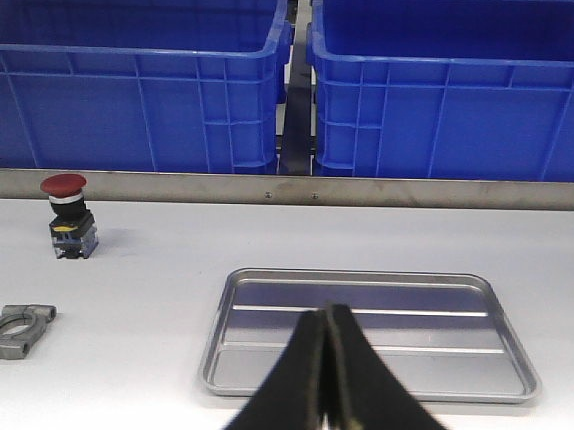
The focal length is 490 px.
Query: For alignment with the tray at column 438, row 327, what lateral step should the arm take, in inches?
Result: 3.7 in right
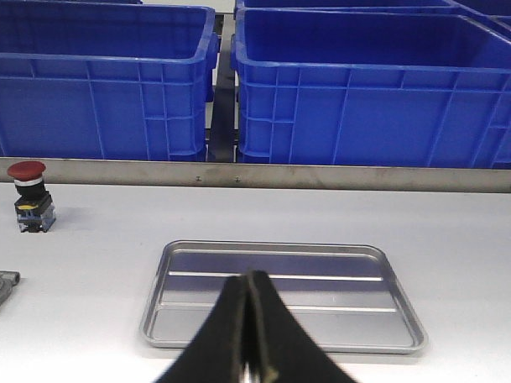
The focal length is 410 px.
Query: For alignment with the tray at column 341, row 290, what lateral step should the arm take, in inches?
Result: 3.7 in right
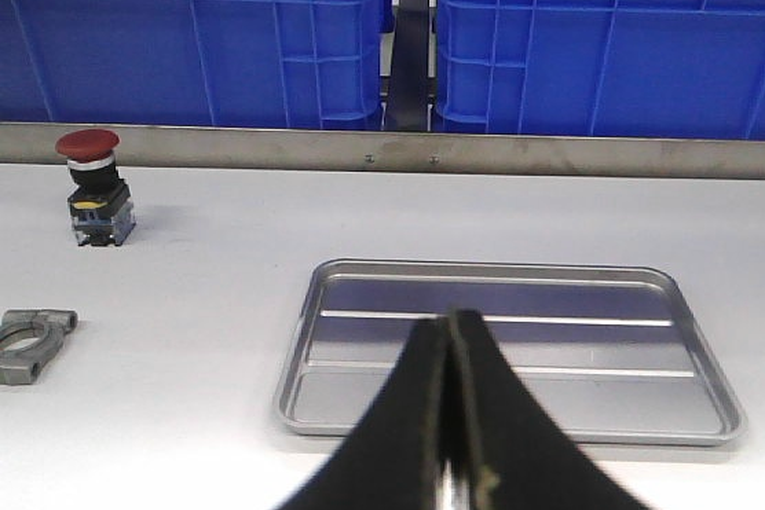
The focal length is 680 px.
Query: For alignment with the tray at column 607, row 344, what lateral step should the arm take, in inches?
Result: 3.8 in right
